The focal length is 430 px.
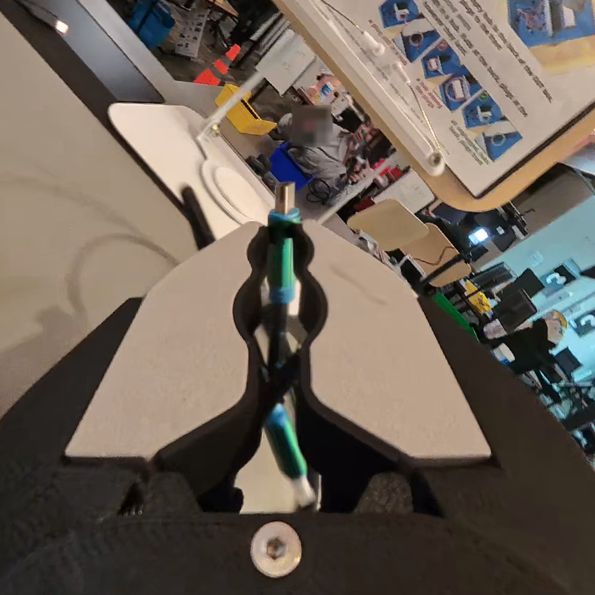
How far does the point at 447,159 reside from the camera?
0.381m

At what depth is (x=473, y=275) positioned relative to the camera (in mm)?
3746

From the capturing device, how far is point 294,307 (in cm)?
35.9

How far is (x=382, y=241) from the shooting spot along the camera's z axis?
1872 mm

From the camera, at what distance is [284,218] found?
0.428 feet

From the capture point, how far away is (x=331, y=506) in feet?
0.790

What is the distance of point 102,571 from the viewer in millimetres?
51

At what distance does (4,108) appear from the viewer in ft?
0.770

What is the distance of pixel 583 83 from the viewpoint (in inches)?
13.97
